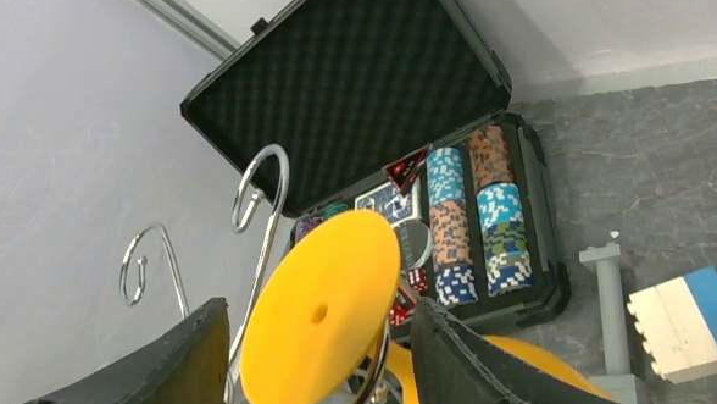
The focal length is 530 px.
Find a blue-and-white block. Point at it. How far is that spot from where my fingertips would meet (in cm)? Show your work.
Where the fingertips would meet: at (319, 307), depth ≈ 15.0 cm
Blue-and-white block: at (699, 341), depth ≈ 35.6 cm
Forward = object depth − fingertip depth = 35.6 − 15.0 = 20.6 cm
Right of the fingertips ≈ 25.6 cm
Down from the fingertips ≈ 4.6 cm
Straight-line distance = √(forward² + right² + down²) = √(20.6² + 25.6² + 4.6²) = 33.2 cm
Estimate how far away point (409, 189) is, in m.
0.575
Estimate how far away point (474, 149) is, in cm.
52.2
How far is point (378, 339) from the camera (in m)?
0.153
